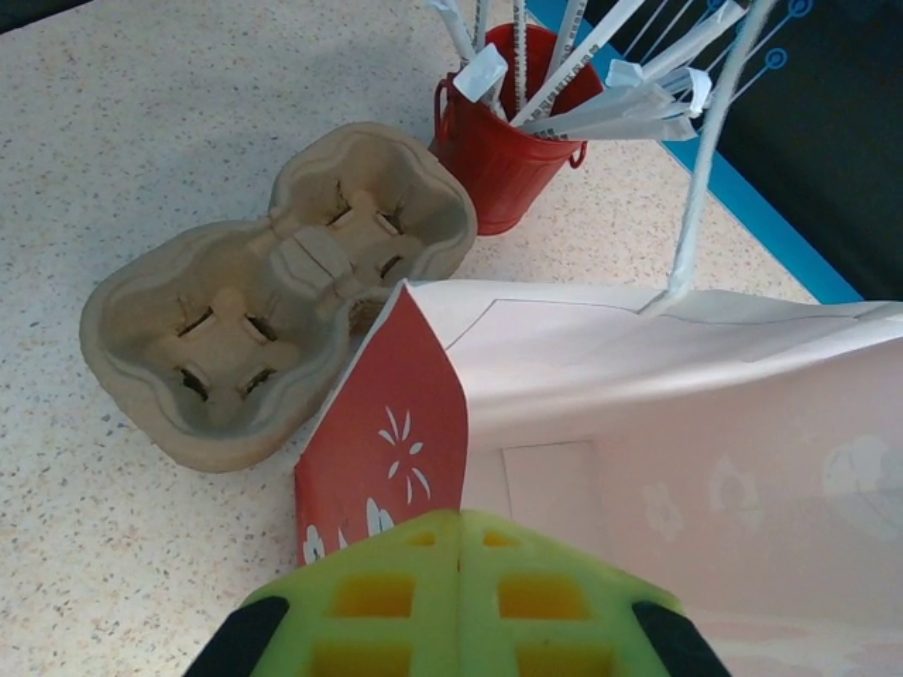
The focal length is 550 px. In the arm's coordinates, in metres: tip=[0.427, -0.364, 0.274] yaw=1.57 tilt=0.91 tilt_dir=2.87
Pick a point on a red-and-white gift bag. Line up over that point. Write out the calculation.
Red-and-white gift bag: at (710, 444)
Spot straight below the gripper: (318, 555)
Gap right in the image ≈ 0.170 m
Gap up in the image ≈ 0.050 m
Image right, in the arm's axes = (cos(yaw), sin(yaw)) = (cos(1.57), sin(1.57)) = (0.001, 1.000)
Image up, in the arm's axes = (-sin(yaw), cos(yaw)) = (-1.000, 0.001)
Move = gap right * image right + gap up * image up = 0.170 * (0.001, 1.000) + 0.050 * (-1.000, 0.001) = (-0.050, 0.170) m
New position = tip + move = (0.427, -0.364) + (-0.050, 0.170) = (0.377, -0.194) m
Distance to move = sqrt((-0.050)^2 + 0.170^2) = 0.177 m
Lined up already (within 0.02 m)? 0.177 >= 0.02, so no
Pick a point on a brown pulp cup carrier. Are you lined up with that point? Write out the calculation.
Brown pulp cup carrier: at (217, 337)
Spot straight below the gripper: (318, 555)
Gap right in the image ≈ -0.067 m
Gap up in the image ≈ 0.106 m
Image right, in the arm's axes = (cos(yaw), sin(yaw)) = (cos(1.57), sin(1.57)) = (0.001, 1.000)
Image up, in the arm's axes = (-sin(yaw), cos(yaw)) = (-1.000, 0.001)
Move = gap right * image right + gap up * image up = -0.067 * (0.001, 1.000) + 0.106 * (-1.000, 0.001) = (-0.106, -0.067) m
New position = tip + move = (0.427, -0.364) + (-0.106, -0.067) = (0.321, -0.431) m
Distance to move = sqrt((-0.106)^2 + (-0.067)^2) = 0.125 m
Lined up (within 0.02 m)? 0.125 >= 0.02, so no
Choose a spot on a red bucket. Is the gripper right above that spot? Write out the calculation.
Red bucket: at (502, 165)
Spot straight below the gripper: (318, 555)
Gap right in the image ≈ 0.086 m
Gap up in the image ≈ 0.231 m
Image right, in the arm's axes = (cos(yaw), sin(yaw)) = (cos(1.57), sin(1.57)) = (0.001, 1.000)
Image up, in the arm's axes = (-sin(yaw), cos(yaw)) = (-1.000, 0.001)
Move = gap right * image right + gap up * image up = 0.086 * (0.001, 1.000) + 0.231 * (-1.000, 0.001) = (-0.231, 0.086) m
New position = tip + move = (0.427, -0.364) + (-0.231, 0.086) = (0.196, -0.278) m
Distance to move = sqrt((-0.231)^2 + 0.086^2) = 0.246 m
Lined up (within 0.02 m)? 0.246 >= 0.02, so no
